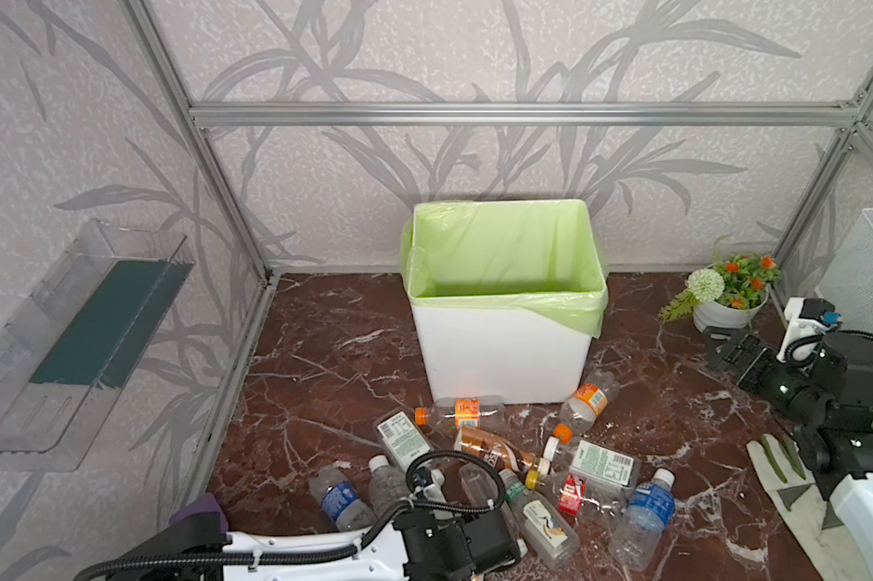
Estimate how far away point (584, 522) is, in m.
0.876
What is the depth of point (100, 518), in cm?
77.7
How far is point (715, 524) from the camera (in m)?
0.875
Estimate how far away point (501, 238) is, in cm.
95.1
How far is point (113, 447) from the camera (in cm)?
81.3
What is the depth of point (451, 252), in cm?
97.8
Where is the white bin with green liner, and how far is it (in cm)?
(508, 298), 76.6 cm
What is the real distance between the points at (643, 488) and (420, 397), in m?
0.434
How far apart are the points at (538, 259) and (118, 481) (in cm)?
76.5
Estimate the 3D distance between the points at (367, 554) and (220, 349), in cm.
76.4
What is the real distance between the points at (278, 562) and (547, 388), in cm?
59.7
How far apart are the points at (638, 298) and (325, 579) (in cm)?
89.4
